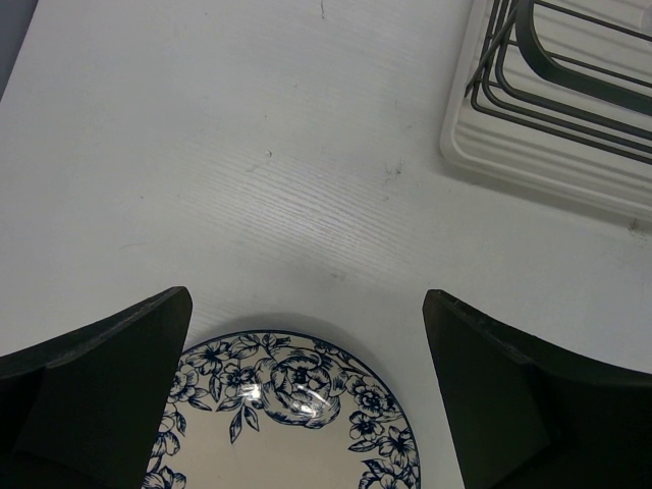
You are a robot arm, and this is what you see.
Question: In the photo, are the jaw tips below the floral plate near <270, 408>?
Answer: no

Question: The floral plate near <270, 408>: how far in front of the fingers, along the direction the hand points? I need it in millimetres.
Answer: 11

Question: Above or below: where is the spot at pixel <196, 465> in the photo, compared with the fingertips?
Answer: below

